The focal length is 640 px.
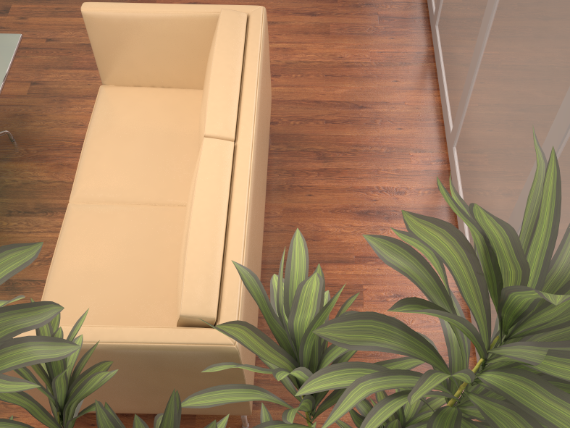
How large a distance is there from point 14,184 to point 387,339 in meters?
2.96

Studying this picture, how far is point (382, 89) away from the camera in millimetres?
3917

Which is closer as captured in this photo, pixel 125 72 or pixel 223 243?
pixel 223 243

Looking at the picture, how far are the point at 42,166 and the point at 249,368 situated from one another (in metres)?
2.65

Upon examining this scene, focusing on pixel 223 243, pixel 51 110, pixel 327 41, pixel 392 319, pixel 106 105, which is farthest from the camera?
pixel 327 41

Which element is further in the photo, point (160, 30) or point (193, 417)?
point (160, 30)

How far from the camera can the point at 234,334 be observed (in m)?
1.38

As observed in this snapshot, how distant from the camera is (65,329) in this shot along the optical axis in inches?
82.2

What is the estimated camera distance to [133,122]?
318 cm

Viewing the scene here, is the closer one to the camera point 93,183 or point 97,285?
point 97,285

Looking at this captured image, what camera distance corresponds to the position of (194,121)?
320 cm

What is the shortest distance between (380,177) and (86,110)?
1759 millimetres

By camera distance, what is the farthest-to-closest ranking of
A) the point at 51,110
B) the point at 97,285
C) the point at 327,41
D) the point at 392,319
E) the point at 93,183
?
the point at 327,41 > the point at 51,110 > the point at 93,183 > the point at 97,285 > the point at 392,319

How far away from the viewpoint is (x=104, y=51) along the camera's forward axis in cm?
324

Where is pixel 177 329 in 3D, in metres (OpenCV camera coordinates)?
(-0.35, 0.38, 2.08)

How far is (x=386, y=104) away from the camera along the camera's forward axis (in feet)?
12.6

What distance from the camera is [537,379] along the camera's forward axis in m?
0.95

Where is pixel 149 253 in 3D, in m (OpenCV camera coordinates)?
(-0.57, 0.17, 2.72)

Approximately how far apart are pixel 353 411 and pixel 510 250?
900mm

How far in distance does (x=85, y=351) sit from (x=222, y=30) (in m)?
1.57

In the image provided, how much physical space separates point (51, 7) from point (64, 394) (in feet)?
11.7

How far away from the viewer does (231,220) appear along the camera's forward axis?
2344 millimetres

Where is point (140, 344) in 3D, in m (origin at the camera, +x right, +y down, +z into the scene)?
(-0.47, 0.42, 2.05)
